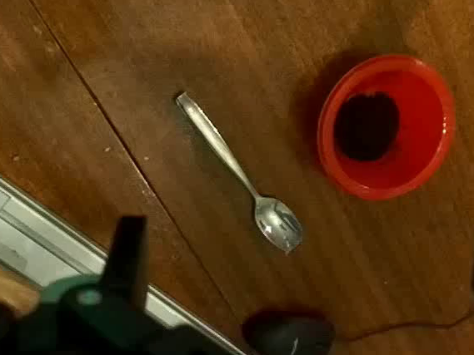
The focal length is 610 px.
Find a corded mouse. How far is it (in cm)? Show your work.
Location: (291, 336)
Edges: (243, 335), (332, 342)
Size in the image = √((332 − 243)² + (342 − 335)²) = 89 px
True size ≈ 10.5 cm
Depth = focal length × true size / size in the image = 610 × 10.5 / 89 = 72.0 cm
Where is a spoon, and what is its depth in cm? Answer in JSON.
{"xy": [276, 219], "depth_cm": 65.2}
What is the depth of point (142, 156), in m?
0.617
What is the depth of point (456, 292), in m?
0.754
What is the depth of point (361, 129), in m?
0.659
